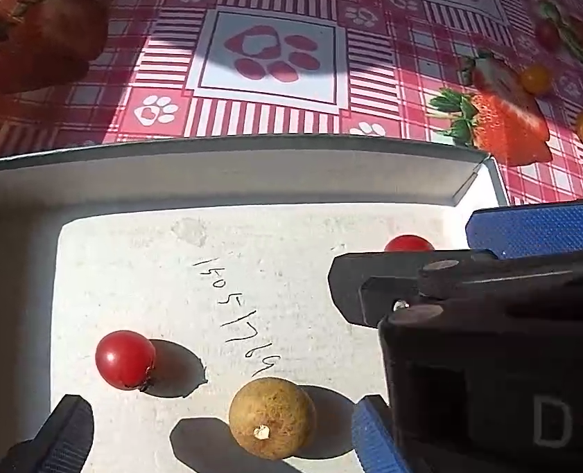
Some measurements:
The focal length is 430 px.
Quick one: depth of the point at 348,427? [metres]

Approximately 0.141 metres.

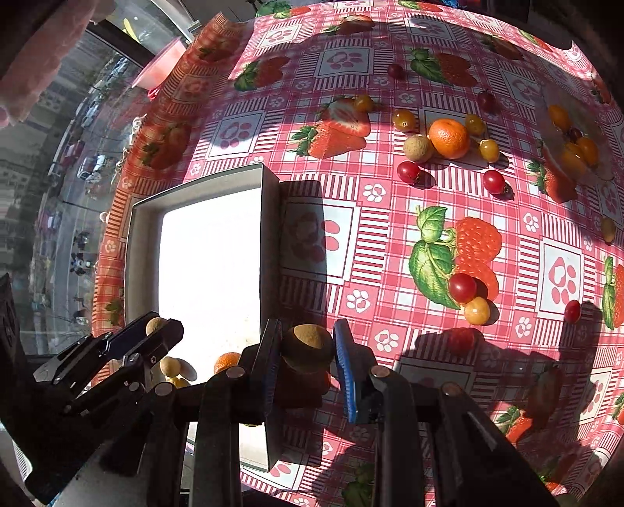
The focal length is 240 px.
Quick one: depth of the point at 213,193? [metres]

Approximately 0.246 metres.

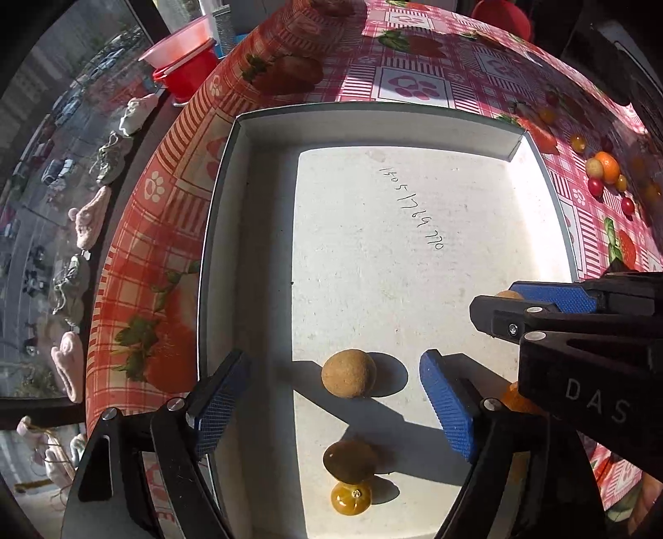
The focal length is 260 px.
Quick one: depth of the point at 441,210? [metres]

Approximately 0.147 metres.

